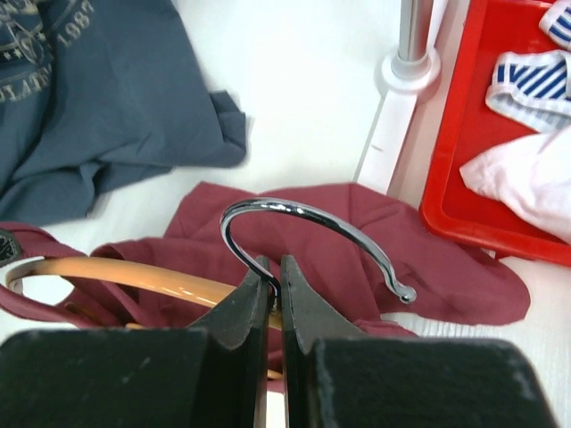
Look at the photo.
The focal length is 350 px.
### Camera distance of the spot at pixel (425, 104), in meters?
about 0.346 m

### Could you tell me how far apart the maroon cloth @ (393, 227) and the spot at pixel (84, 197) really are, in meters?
about 0.325 m

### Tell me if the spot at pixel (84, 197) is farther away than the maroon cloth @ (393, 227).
yes

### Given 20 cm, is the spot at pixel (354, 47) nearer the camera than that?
no

